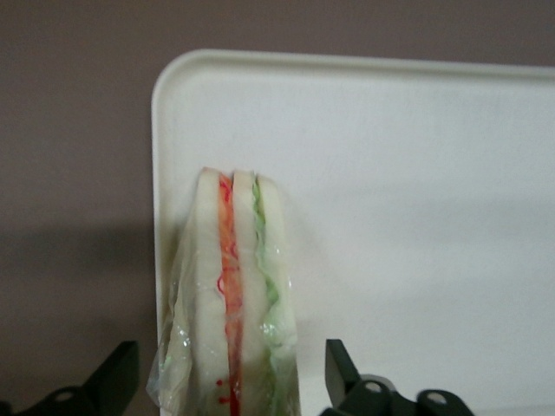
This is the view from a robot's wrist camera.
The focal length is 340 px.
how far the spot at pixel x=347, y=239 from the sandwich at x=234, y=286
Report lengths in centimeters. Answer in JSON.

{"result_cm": 10.0}

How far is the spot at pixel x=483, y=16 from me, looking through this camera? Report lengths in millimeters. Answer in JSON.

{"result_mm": 236}

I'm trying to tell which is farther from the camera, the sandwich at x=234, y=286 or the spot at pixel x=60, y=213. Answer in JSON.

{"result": "spot at pixel x=60, y=213"}

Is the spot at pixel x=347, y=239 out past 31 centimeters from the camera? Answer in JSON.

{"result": false}

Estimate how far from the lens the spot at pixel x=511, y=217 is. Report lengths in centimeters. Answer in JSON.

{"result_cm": 24.8}

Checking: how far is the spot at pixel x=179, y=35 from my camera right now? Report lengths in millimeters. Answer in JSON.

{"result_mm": 213}

